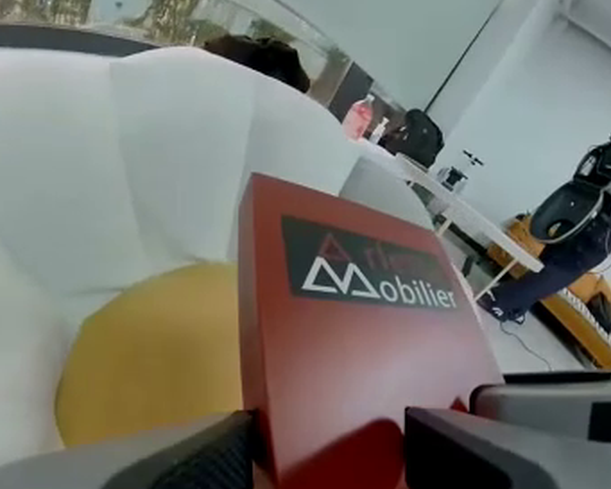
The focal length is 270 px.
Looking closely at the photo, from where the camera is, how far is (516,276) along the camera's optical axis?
1978mm

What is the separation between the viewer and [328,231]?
130 mm

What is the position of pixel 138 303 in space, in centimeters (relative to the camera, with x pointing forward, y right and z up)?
(29.7, -20.3, -6.7)

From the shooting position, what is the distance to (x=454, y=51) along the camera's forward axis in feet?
5.073

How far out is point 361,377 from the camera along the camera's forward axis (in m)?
0.094

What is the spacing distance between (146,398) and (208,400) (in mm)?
59

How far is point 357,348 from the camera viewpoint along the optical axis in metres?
0.100

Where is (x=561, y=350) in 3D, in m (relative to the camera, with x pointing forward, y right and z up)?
(1.581, 2.146, -0.830)

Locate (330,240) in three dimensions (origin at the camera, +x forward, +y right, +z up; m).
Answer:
(0.127, 0.012, 0.002)

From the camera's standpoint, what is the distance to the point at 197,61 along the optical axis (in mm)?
403

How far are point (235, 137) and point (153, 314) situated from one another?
0.992 ft

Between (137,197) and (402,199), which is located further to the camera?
(402,199)

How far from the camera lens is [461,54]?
1.651 m

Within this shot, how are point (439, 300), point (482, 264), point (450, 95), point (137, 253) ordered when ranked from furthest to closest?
point (482, 264) > point (450, 95) > point (137, 253) > point (439, 300)

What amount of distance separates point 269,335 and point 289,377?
1.6cm

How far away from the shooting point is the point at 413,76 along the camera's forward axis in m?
1.445

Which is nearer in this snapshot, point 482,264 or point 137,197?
point 137,197

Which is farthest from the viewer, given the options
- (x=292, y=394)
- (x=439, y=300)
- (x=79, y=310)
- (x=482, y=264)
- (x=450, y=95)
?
(x=482, y=264)

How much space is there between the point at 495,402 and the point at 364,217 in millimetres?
121

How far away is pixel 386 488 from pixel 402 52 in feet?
5.393

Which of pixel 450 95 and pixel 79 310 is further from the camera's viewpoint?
pixel 450 95

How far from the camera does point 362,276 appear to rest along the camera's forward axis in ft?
0.399

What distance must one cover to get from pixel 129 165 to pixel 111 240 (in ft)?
0.345
